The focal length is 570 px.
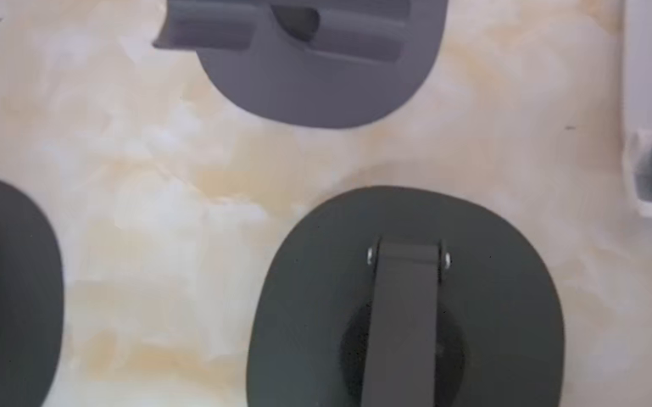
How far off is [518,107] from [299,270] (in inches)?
3.21

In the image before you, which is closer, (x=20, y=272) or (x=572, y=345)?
(x=572, y=345)

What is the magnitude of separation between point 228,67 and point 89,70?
4.6cm

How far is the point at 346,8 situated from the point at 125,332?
0.357 feet

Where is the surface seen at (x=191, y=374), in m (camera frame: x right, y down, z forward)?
(-0.037, 0.045, 0.171)

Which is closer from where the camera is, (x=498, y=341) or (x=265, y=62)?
(x=498, y=341)

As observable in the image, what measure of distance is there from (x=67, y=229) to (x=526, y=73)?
0.149 meters

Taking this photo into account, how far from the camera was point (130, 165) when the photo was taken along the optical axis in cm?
18.4

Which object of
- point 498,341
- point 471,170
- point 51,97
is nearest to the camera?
point 498,341

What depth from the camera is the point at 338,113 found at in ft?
0.583

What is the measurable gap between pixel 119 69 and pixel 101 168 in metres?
0.031

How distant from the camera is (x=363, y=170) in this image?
0.175 metres

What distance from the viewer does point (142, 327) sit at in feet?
0.574

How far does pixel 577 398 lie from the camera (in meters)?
0.157

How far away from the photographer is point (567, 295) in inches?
6.35

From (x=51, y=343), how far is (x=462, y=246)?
0.399ft

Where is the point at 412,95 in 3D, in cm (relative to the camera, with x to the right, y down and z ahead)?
(2.8, -3.2, 17.6)

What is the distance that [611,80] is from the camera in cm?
16.9

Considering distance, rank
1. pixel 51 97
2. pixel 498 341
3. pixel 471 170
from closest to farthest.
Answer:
pixel 498 341, pixel 471 170, pixel 51 97

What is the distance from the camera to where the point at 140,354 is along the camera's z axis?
174mm

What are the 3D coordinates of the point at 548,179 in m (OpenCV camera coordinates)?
(0.068, -0.007, 0.167)

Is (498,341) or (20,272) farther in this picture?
(20,272)

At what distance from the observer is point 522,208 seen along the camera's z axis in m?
0.167
